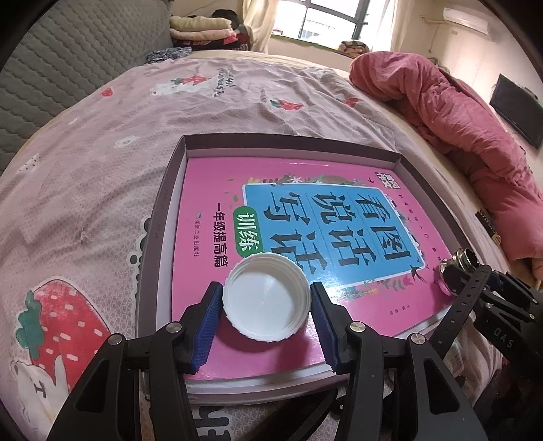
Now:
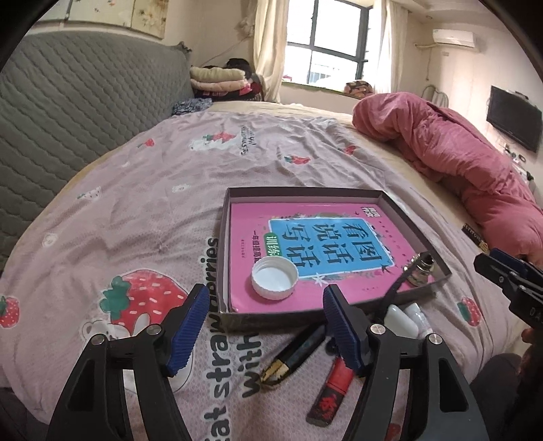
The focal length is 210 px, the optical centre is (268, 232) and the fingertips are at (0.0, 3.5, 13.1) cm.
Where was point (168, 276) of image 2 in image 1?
[82, 292]
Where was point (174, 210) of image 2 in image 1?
[108, 175]
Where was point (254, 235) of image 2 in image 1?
[218, 212]
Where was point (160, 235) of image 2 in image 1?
[82, 217]
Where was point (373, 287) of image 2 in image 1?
[404, 306]
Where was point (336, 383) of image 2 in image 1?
out of view
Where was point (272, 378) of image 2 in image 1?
out of view
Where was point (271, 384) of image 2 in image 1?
out of view
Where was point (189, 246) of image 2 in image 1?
[116, 234]
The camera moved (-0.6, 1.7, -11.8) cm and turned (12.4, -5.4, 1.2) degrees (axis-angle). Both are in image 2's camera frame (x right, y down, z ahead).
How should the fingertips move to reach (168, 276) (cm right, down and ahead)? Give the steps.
Match in image 1: (82, 292)
Lens distortion: too large to triangulate
Depth by eye ≈ 21.9 cm
Right of the camera ≈ -11.5 cm
Down from the camera ≈ 5.0 cm
From the fingertips = (right, down, depth) − fingertips = (-11.5, 5.0, 21.9) − (0.0, 3.5, 13.1) = (-11.5, 1.5, 8.8) cm
Between the fingers? no
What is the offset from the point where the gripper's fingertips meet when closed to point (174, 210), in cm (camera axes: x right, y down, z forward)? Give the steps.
Match in image 1: (108, 175)
Lens distortion: too large to triangulate
Depth by eye ≈ 31.6 cm
Right of the camera ≈ -15.1 cm
Down from the camera ≈ -3.6 cm
From the fingertips = (right, down, depth) − fingertips = (-15.1, -3.6, 31.6) − (0.0, 3.5, 13.1) = (-15.1, -7.1, 18.5) cm
Between the fingers? no
